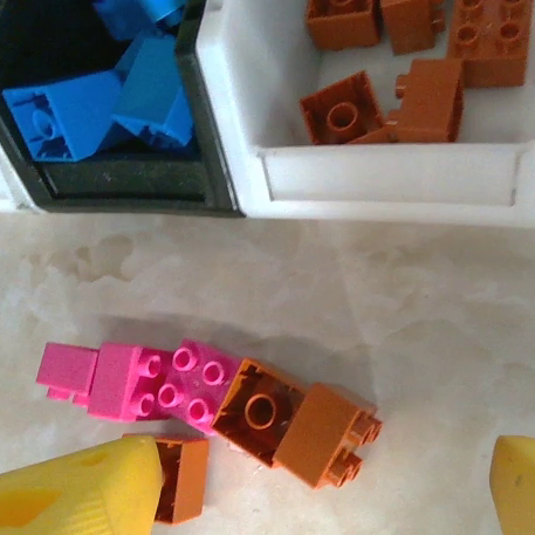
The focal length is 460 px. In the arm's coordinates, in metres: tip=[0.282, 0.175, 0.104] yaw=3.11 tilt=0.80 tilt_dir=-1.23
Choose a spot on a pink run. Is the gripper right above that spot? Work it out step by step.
Pink run: at (149, 381)
Spot straight below the gripper: (409, 441)
Gap right in the picture ≈ -0.106 m
Gap up in the picture ≈ 0.025 m
Picture right, in the arm's axes = (cos(yaw), sin(yaw)) = (cos(3.11), sin(3.11)) = (-1.000, 0.032)
Picture up, in the arm's axes = (-sin(yaw), cos(yaw)) = (-0.032, -1.000)
Move = gap right × picture right + gap up × picture up = -0.106 × (-1.000, 0.032) + 0.025 × (-0.032, -1.000) = (0.105, -0.028) m
Target = tip + move = (0.282, 0.175) + (0.105, -0.028) = (0.387, 0.147) m
Distance to move = √(0.105² + (-0.028)²) = 0.109 m
Lined up (within 0.02 m)? 0.109 ≥ 0.02, so no
